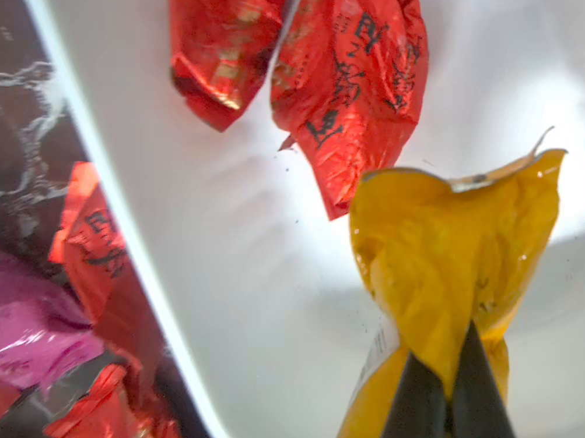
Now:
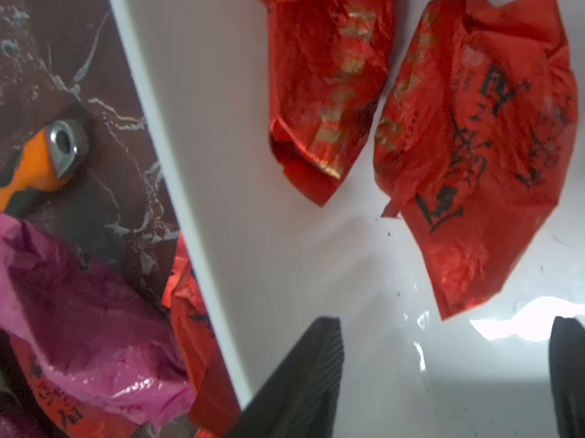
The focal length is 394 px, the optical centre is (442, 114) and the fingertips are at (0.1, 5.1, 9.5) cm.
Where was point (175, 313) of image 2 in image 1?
[68, 260]
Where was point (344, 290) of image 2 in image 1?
[244, 216]
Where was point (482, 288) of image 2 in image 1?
[360, 188]
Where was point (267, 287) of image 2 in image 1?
[173, 205]
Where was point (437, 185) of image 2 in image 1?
[323, 110]
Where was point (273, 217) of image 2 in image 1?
[175, 150]
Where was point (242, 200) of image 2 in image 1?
[147, 129]
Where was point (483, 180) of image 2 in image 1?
[358, 103]
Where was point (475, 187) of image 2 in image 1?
[352, 108]
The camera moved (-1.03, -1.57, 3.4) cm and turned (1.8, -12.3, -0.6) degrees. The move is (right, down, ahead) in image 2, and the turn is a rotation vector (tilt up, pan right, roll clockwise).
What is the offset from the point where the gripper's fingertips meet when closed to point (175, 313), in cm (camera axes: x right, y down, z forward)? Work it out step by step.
Same point in image 1: (68, 260)
Lens distortion: small
Corrected for the turn = (68, 260) rotated by (-1.8, 12.3, 0.6) degrees = (199, 248)
Shift in y = 248 − 313 = -65 px
Pixels from centre = 248 − 114 = 134 px
Depth = (focal length × move down − pixels from centre × move ahead) / shift = (394 × (-1.57) − 134 × 3.4) / (-65) = (-618.58 − 455.6) / (-65) = -1074.18 / (-65) = 16.5 cm
Right of the camera ≈ -11.2 cm
Down from the camera ≈ 7.9 cm
Offset = (right, down, depth) − fingertips = (-11.2, 7.9, 16.5) − (0.1, 5.1, 9.5) = (-11.3, 2.8, 7.0) cm
Would the fingertips close on that exact spot? no
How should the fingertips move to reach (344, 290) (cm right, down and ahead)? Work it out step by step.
Same point in image 1: (244, 216)
Lens distortion: small
Corrected for the turn = (244, 216) rotated by (-1.8, 12.3, 0.6) degrees = (339, 219)
Shift in y = 219 − 290 = -71 px
Pixels from centre = 219 − 114 = 105 px
Depth = (focal length × move down − pixels from centre × move ahead) / shift = (394 × (-1.57) − 105 × 3.4) / (-71) = (-618.58 − 357) / (-71) = -975.58 / (-71) = 13.7 cm
Right of the camera ≈ -3.4 cm
Down from the camera ≈ 5.7 cm
Offset = (right, down, depth) − fingertips = (-3.4, 5.7, 13.7) − (0.1, 5.1, 9.5) = (-3.5, 0.6, 4.2) cm
Would the fingertips close on that exact spot? no
